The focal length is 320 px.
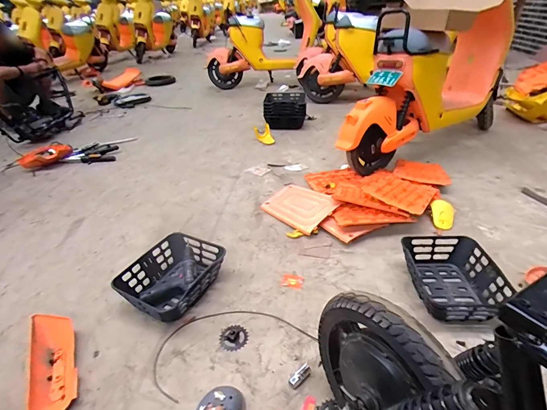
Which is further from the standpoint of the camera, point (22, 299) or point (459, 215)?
point (459, 215)

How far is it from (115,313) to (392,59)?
1.633 metres

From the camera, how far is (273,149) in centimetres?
209.4

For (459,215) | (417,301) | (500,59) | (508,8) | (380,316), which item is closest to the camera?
(380,316)

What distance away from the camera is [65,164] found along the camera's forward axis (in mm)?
2120

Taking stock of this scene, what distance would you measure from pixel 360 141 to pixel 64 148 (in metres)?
1.950

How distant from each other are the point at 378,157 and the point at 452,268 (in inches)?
30.48

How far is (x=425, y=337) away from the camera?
0.521m

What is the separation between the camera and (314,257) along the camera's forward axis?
1.276 metres

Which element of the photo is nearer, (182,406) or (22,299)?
(182,406)

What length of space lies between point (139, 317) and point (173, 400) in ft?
1.023

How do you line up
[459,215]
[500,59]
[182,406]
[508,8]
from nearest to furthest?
[182,406]
[459,215]
[508,8]
[500,59]

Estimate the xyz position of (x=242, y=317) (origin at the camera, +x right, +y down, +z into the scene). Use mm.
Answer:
(-100, 362, 1033)

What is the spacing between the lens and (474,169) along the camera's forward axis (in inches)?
75.40

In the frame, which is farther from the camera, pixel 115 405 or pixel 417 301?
pixel 417 301

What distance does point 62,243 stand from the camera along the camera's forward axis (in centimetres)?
142.9

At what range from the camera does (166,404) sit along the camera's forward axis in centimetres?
82.8

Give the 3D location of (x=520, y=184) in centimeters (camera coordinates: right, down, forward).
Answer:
(123.7, -10.2, 161.3)

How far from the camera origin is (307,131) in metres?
2.413

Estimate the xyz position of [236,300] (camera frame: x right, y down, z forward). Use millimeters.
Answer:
(-128, 331, 1114)

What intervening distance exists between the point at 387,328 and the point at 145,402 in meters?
0.660

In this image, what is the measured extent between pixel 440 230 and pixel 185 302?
107.7 cm

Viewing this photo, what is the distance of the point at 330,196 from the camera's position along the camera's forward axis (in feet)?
4.920
